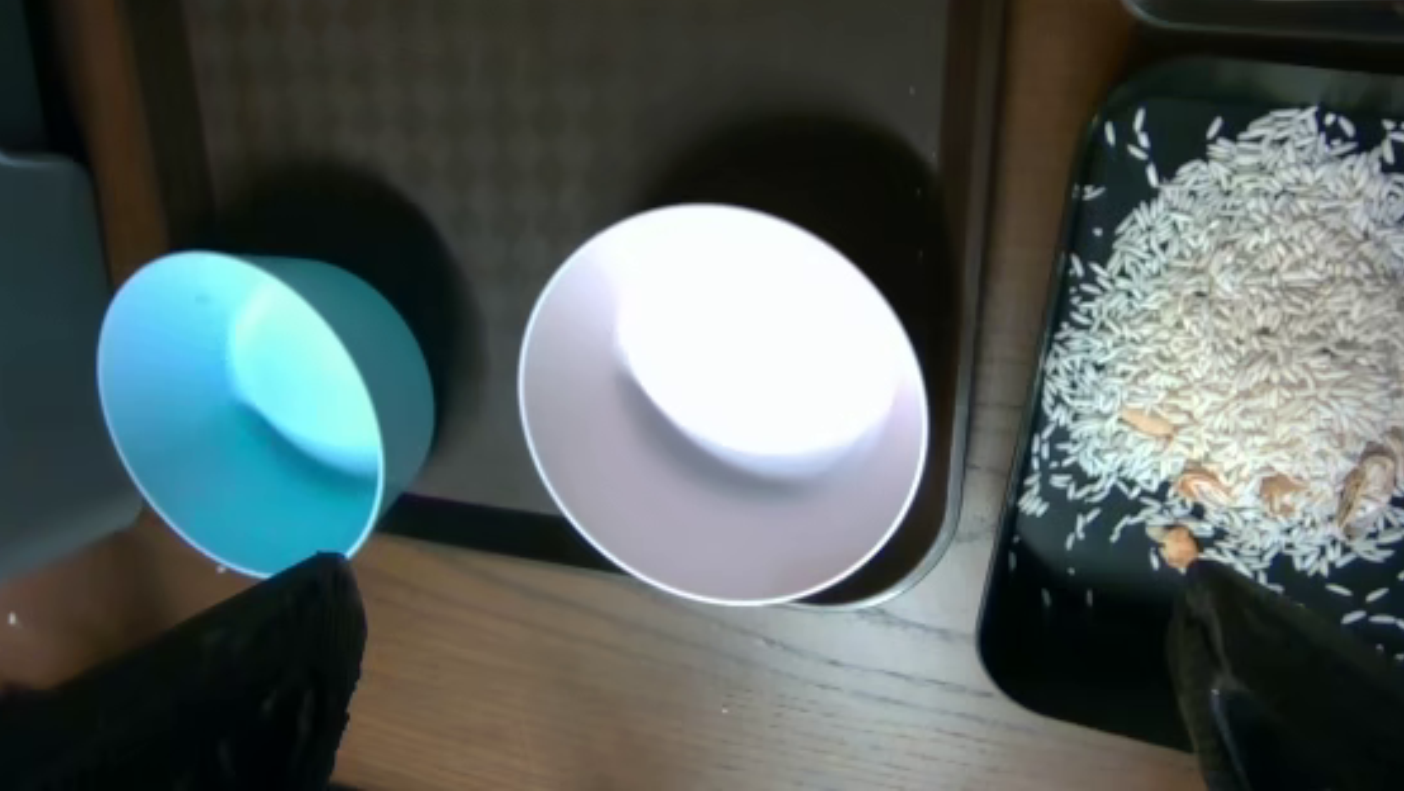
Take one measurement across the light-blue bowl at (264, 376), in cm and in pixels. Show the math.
True size ≈ 11.9 cm
Edge pixels: (105, 414), (432, 414)
Size in the image = 432 - 105 = 327 px
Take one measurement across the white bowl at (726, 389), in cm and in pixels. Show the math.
True size ≈ 11.9 cm
Edge pixels: (574, 254), (873, 554)
Size in the image = √((873 - 574)² + (554 - 254)²) = 424 px
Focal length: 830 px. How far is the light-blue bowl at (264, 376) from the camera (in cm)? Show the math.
Depth = focal length × true size / size in the image = 830 × 11.9 / 327 = 30.2 cm
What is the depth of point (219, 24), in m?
0.295
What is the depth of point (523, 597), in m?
0.331
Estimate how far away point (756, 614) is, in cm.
30.5
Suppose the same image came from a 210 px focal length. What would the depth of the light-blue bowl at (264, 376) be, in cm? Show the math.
Depth = focal length × true size / size in the image = 210 × 11.9 / 327 = 7.6 cm
